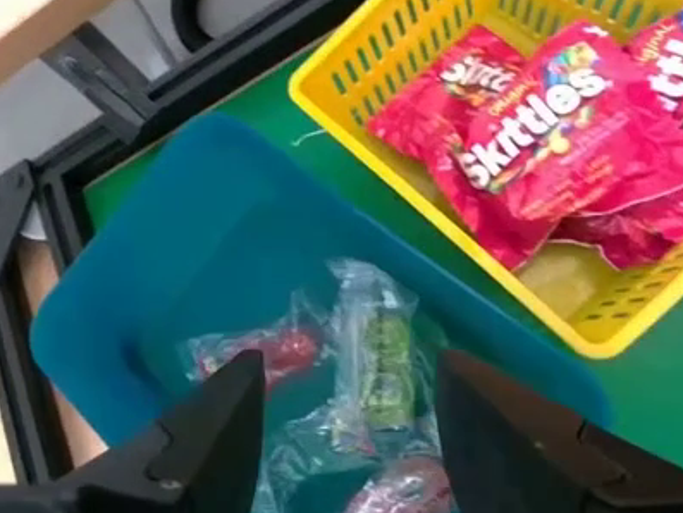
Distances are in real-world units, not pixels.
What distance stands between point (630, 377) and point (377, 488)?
4.23 inches

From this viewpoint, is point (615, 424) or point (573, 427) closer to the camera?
point (573, 427)

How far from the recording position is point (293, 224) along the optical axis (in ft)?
0.888

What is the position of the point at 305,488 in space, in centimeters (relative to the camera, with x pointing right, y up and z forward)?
(-1.6, -10.0, 23.7)

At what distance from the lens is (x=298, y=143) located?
0.287m

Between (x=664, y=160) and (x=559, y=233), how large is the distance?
0.043 meters

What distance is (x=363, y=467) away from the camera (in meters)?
0.231

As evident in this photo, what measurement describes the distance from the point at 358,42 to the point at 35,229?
0.654 ft

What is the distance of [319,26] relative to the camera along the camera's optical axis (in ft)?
0.958

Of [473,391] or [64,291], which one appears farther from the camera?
[64,291]

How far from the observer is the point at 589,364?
0.232 meters

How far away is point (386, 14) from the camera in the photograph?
234 mm

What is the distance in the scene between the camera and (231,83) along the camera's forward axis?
0.297 meters

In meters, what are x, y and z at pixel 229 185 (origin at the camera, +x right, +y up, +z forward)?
(-0.052, 0.033, 0.256)

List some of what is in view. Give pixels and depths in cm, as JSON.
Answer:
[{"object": "blue bin", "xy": [152, 309], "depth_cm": 27.1}]

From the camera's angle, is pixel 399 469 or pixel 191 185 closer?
pixel 399 469

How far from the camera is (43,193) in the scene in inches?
11.62

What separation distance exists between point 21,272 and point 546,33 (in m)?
0.296
